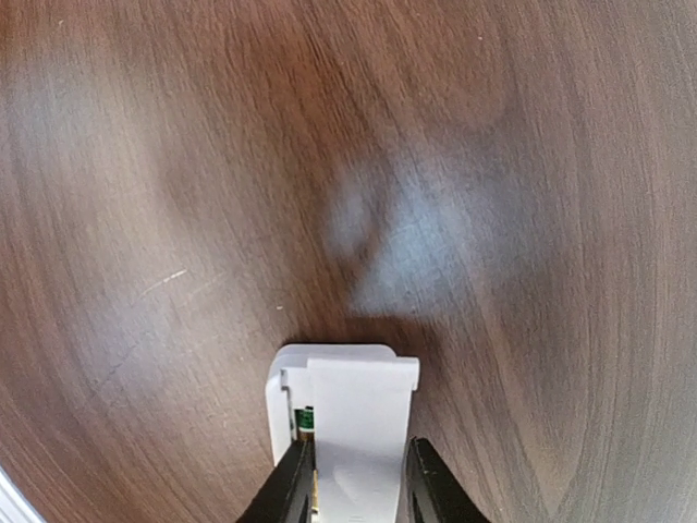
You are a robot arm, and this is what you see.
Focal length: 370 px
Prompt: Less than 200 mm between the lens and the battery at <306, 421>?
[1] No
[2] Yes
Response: 2

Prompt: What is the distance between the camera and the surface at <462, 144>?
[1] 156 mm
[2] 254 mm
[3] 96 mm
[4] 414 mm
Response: 3

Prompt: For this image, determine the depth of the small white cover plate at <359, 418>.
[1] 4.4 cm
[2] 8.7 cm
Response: 2

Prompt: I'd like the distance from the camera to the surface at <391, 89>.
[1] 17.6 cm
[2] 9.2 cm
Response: 2

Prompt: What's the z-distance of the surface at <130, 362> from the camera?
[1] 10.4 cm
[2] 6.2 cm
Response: 1

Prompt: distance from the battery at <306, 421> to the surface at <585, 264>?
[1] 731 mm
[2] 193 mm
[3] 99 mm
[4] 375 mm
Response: 3

